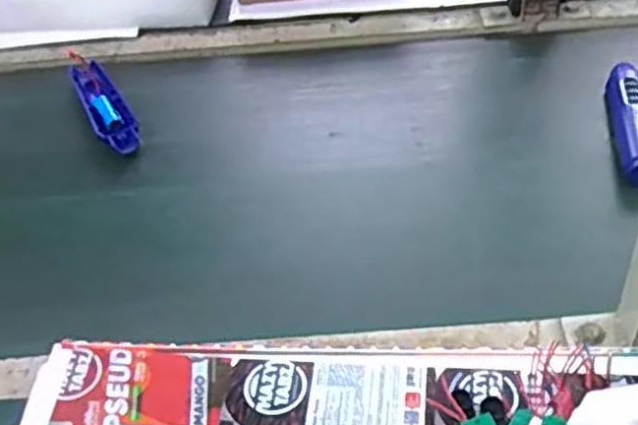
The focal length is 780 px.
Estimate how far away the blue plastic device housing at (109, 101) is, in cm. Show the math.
Edge pixels: (75, 57), (132, 155)
Physical span ≈ 11.5 cm
Span in pixels = sqrt((132 - 75)^2 + (155 - 57)^2) = 113 px
Distance from the camera = focal length * physical span / span in pixels = 780 * 11.5 / 113 = 79.4 cm
